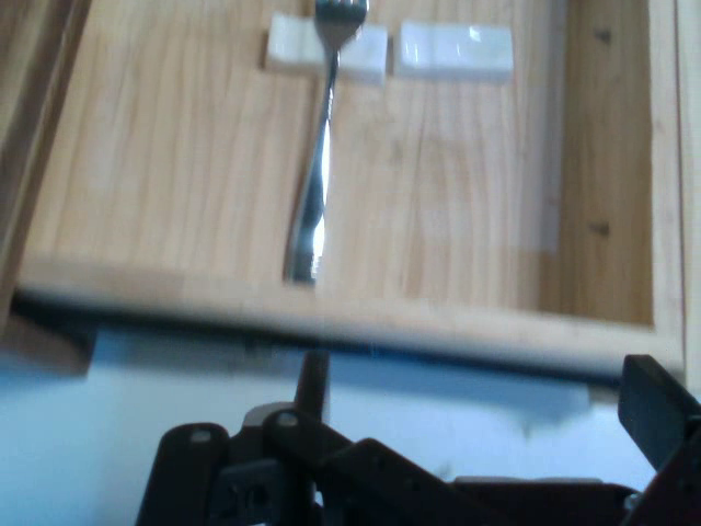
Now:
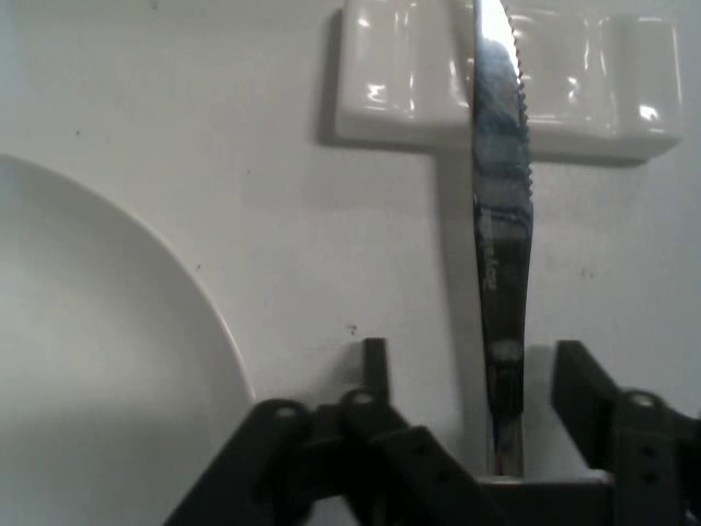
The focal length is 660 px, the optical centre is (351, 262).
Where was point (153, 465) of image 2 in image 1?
out of view
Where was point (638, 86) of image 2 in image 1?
out of view
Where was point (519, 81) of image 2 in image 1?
out of view
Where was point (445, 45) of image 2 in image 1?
out of view
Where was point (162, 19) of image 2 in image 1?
out of view
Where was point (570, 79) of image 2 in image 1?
out of view
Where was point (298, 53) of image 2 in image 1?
out of view
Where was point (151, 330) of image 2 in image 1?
out of view
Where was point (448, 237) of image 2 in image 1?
out of view
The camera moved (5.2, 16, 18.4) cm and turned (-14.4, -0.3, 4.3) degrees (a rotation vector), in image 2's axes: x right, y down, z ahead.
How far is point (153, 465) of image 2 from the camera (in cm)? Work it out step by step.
Match in image 1: out of view, so can't triangulate
Depth by eye ≈ 18.5 cm
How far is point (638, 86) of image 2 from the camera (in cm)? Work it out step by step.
Match in image 1: out of view, so can't triangulate
Depth by eye ≈ 19.7 cm
